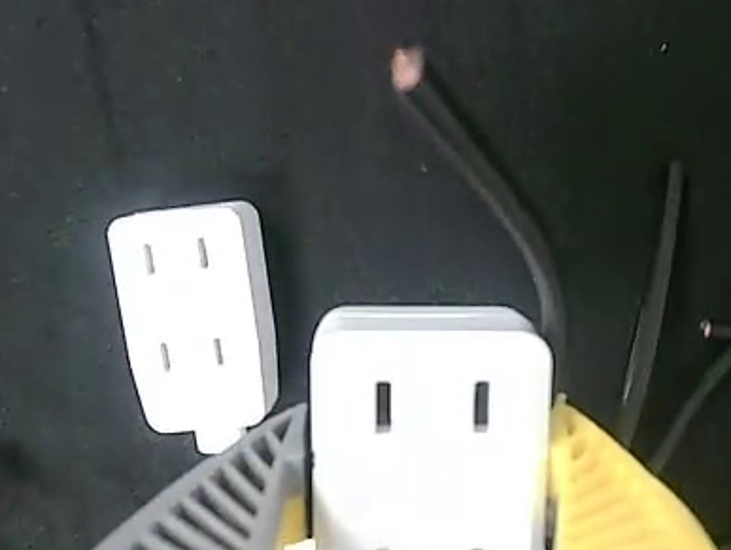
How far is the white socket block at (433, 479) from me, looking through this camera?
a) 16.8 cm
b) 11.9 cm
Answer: b
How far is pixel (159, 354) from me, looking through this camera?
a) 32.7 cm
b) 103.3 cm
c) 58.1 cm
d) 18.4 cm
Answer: d
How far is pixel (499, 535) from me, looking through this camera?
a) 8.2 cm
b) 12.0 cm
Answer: b
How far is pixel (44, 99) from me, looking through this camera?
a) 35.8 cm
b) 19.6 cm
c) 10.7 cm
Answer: b
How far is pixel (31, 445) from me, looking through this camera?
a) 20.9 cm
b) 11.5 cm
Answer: a
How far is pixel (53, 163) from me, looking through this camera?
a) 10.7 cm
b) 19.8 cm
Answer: b
